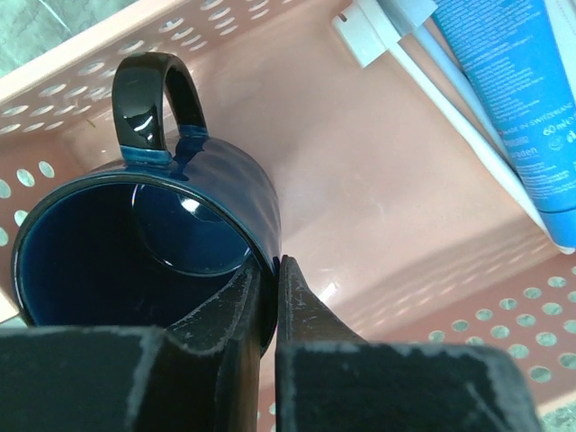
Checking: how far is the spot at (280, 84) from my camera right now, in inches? 7.7 inches
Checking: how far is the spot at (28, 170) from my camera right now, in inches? 6.6 inches
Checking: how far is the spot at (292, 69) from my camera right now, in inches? 7.6 inches
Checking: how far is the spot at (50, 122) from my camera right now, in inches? 6.6 inches
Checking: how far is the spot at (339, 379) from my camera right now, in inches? 1.3 inches
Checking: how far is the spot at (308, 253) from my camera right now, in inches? 8.8 inches
